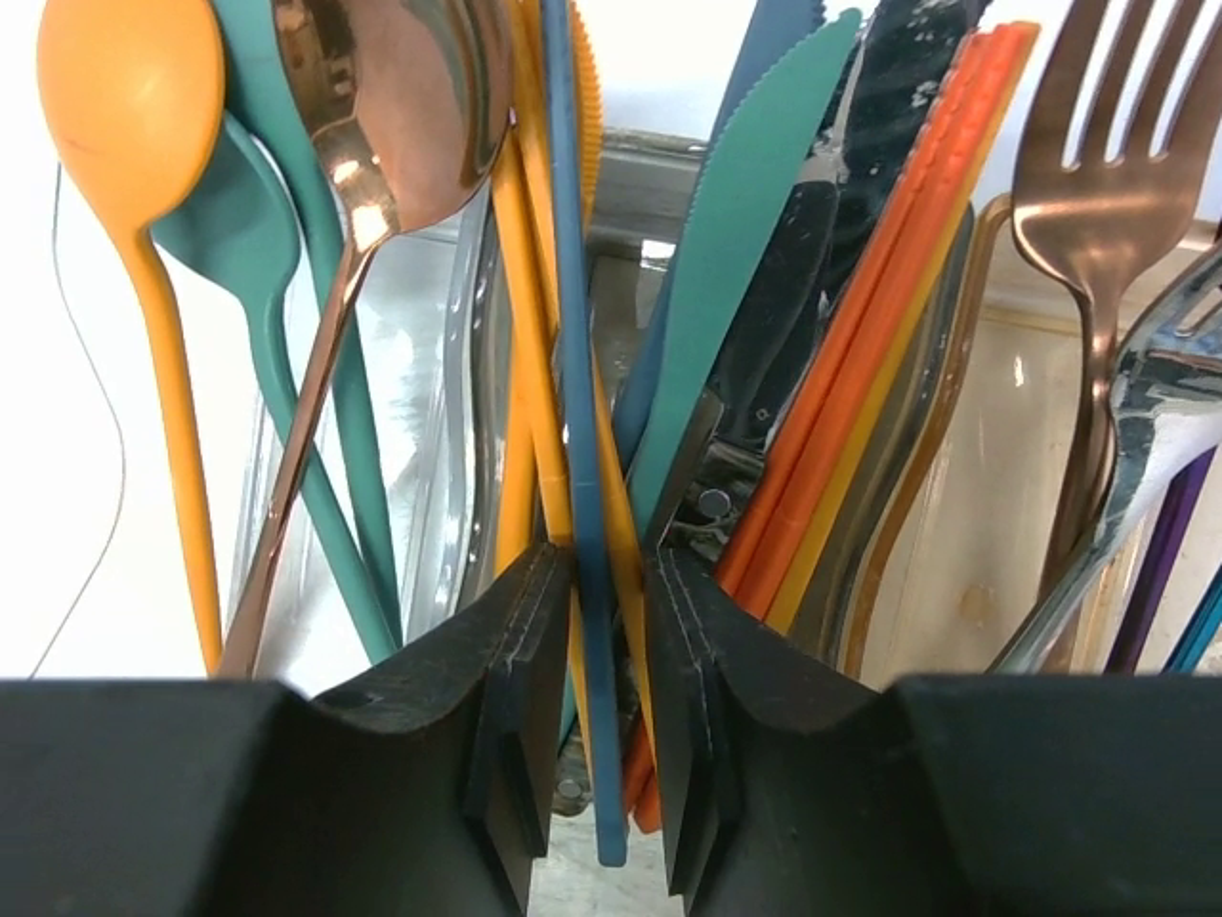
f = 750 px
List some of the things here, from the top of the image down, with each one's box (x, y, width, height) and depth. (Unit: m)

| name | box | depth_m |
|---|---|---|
| copper fork | [1012, 0, 210, 598] | 0.114 |
| copper spoon | [218, 0, 292, 676] | 0.105 |
| teal plastic spoon | [214, 0, 189, 644] | 0.121 |
| orange plastic spoon | [36, 0, 187, 672] | 0.119 |
| blue stick | [542, 0, 84, 865] | 0.142 |
| teal plastic knife | [630, 10, 231, 525] | 0.118 |
| teal plastic spoon | [153, 113, 244, 552] | 0.140 |
| clear plastic tray | [235, 134, 987, 558] | 0.188 |
| silver fork | [989, 243, 233, 429] | 0.115 |
| purple stick | [1106, 449, 108, 225] | 0.145 |
| blue stick | [1163, 567, 59, 107] | 0.147 |

